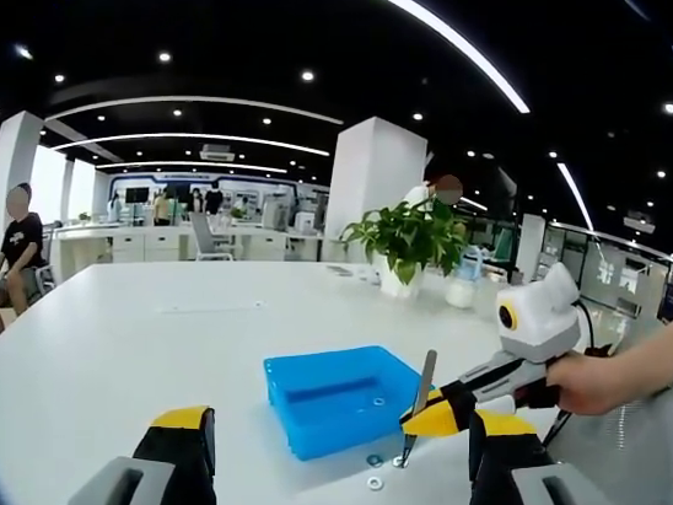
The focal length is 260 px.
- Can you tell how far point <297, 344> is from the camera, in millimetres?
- Approximately 426 mm
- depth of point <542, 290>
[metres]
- Approximately 0.165 m
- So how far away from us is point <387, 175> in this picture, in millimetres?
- Approximately 3201 mm
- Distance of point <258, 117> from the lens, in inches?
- Approximately 146.1 in
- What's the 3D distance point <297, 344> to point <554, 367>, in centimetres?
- Approximately 38.5 cm
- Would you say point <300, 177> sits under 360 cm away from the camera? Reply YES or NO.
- NO
